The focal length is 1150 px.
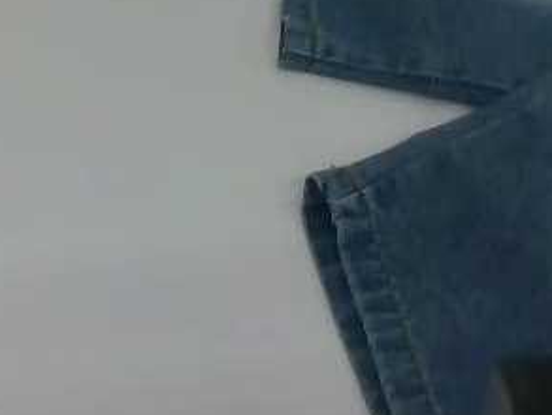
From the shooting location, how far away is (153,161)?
543 mm

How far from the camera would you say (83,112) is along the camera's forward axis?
56.0cm

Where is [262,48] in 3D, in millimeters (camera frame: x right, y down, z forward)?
(-7, -81, 582)

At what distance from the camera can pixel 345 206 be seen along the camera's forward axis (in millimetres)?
510

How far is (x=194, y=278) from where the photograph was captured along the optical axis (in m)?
0.51

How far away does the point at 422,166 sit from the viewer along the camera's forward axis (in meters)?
0.52

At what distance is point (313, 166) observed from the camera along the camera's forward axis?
54.0 cm

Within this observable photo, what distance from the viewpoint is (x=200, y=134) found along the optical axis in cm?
55.2

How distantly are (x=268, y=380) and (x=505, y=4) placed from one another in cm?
23.8

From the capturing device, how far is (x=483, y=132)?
1.745 ft

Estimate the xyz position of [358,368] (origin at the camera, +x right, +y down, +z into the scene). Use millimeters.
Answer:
(34, 66, 478)

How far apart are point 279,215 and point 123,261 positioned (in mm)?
74

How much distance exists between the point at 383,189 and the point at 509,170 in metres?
0.06

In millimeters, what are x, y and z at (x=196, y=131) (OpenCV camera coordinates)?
(-38, -37, 553)

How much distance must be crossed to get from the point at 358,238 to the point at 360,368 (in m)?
0.06

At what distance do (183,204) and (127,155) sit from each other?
0.130ft

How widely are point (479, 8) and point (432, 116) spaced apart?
7.0 centimetres

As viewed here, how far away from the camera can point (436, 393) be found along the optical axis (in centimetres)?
47.0
